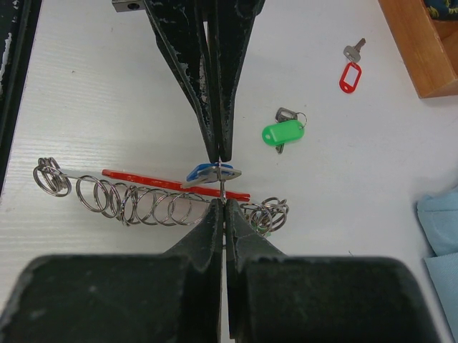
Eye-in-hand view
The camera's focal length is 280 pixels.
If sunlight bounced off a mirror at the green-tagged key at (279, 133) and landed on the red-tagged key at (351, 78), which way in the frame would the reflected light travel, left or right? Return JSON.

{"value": "right"}

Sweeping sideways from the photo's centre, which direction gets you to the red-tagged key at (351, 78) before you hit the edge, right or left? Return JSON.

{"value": "right"}

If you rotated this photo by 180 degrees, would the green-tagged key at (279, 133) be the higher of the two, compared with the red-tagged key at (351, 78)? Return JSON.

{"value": "yes"}

